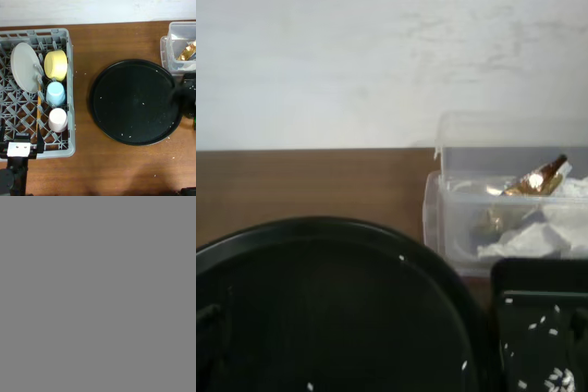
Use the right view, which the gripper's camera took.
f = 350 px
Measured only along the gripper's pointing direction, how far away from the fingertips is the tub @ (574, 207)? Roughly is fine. Around 0.21m
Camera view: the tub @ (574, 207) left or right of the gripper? Right
